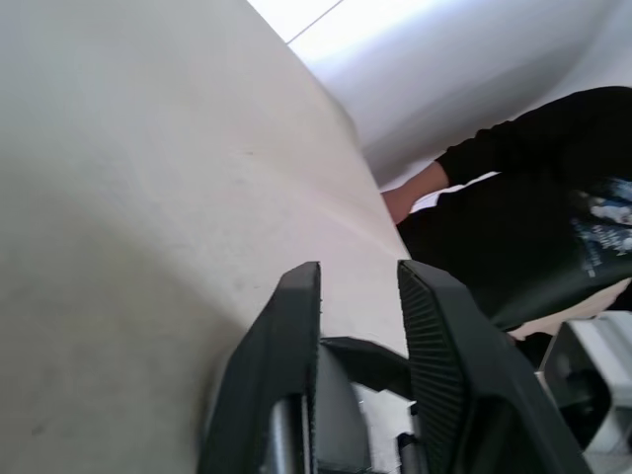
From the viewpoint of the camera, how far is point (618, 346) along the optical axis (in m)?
0.154

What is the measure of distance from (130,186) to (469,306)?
16.8 centimetres

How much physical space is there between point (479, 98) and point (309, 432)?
933mm

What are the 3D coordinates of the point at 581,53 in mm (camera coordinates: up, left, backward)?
(407, -577, -833)

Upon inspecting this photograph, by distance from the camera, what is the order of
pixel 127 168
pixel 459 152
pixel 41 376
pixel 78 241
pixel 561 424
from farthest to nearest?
1. pixel 459 152
2. pixel 127 168
3. pixel 78 241
4. pixel 41 376
5. pixel 561 424

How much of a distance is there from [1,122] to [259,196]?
171 millimetres

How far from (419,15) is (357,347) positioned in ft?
2.076

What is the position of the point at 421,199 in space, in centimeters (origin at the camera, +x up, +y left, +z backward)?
(9.2, -24.0, -88.7)

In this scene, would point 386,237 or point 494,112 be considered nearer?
point 386,237

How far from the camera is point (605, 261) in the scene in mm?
727

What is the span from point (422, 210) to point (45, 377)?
0.865 m

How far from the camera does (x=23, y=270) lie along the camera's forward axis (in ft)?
0.417

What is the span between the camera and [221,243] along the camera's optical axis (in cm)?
23.0

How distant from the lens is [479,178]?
872mm

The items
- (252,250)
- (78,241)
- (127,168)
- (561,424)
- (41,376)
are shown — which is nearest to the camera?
(561,424)

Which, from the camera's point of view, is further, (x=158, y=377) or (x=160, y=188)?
(x=160, y=188)

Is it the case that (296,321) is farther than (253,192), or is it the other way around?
(253,192)

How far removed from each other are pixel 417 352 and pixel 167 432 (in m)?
0.109

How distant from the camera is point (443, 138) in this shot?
916 millimetres

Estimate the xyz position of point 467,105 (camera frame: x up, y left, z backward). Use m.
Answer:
(0.301, -0.337, -0.857)

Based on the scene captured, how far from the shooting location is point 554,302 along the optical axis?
0.793m

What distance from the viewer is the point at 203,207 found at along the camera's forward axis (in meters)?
0.231

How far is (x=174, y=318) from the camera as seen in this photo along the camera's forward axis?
0.571ft
